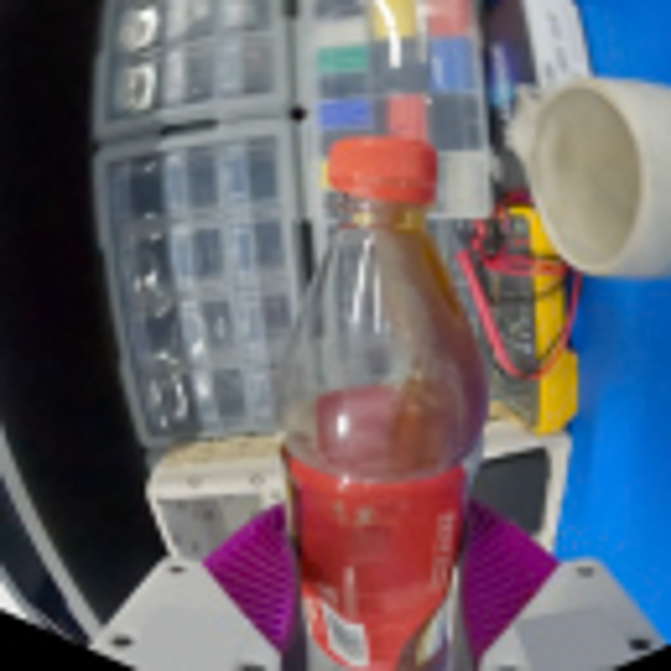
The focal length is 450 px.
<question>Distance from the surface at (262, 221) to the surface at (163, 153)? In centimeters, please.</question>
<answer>About 10.5 centimeters</answer>
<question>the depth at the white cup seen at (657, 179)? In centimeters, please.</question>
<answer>About 10.4 centimeters</answer>
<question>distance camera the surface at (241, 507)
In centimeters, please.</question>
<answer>About 41.1 centimeters</answer>
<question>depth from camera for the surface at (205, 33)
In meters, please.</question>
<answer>About 0.318 meters</answer>
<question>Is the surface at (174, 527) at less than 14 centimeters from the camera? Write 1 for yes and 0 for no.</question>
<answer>0</answer>
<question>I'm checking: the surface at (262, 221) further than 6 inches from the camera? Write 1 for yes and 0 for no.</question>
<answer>1</answer>
